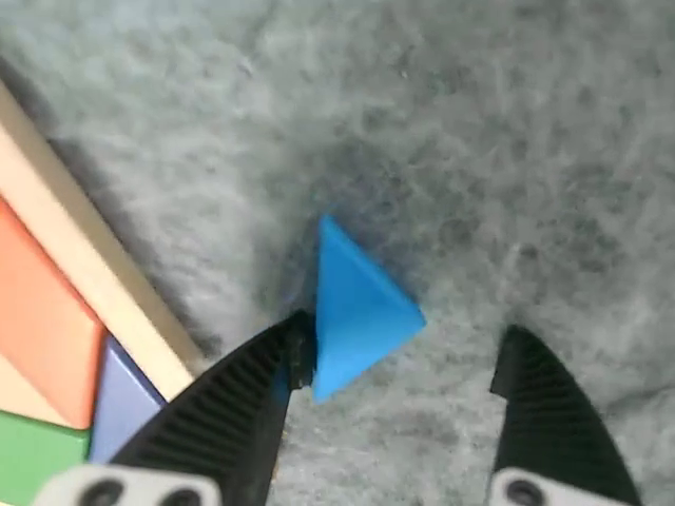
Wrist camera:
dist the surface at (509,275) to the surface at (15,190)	10.7 cm
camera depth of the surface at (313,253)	10.9 cm
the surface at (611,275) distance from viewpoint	10.8 cm
